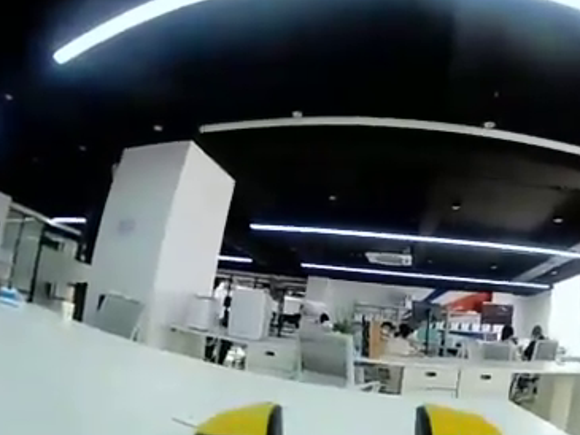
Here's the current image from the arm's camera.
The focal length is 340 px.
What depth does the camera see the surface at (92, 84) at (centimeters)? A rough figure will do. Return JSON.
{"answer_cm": 286}
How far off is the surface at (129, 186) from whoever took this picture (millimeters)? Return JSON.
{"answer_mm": 3398}
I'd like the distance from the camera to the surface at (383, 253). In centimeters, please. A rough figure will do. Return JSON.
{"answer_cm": 460}
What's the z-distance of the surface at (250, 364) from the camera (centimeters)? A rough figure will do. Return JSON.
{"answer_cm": 235}
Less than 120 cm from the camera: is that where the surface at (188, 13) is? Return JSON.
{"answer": false}
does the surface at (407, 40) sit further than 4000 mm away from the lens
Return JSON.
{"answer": false}
